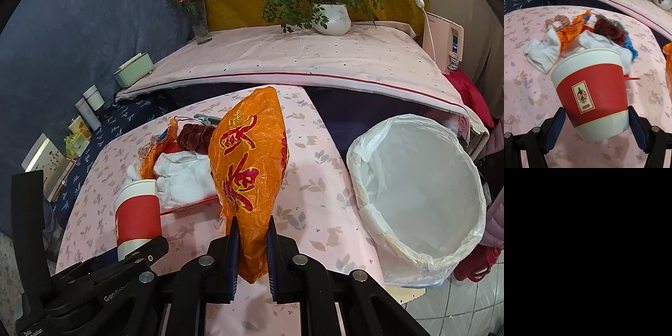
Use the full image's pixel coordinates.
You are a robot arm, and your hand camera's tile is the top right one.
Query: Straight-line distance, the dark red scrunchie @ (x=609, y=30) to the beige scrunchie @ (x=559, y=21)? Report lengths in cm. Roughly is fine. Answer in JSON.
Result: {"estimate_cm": 17}
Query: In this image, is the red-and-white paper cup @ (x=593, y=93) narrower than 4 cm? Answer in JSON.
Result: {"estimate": false}
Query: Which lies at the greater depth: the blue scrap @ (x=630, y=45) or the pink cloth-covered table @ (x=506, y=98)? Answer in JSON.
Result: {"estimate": "blue scrap"}
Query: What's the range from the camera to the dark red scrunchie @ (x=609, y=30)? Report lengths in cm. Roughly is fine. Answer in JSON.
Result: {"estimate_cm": 21}
